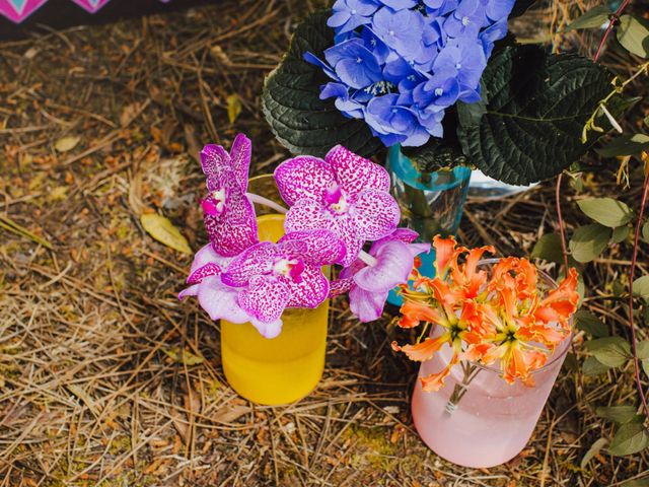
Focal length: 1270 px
### how far the point at (289, 354) from the flower arrangement at (305, 244)
Report lengths in millimeters.
172

### Which is nearest the camera out of the blue glass jar at (426, 202) and the flower arrangement at (305, 244)?
flower arrangement

### Find the distance between the point at (230, 185) and the blue glass jar at (426, 202). Report lengths in millimeters.
223

### From this vantage point, how far off is the pink glass vase at (483, 408), in millimeters?
915

### Measure the straight-line distance from the green leaf at (532, 114) to the pink glass vase at (483, 408). Report lengths in millimeters.
214

### How far away from the viewer does the point at (230, 185) sit, in millimeters?
828

### What is the distance between the point at (280, 2) and the point at (230, 174), measured point to point, in millimeters?
545

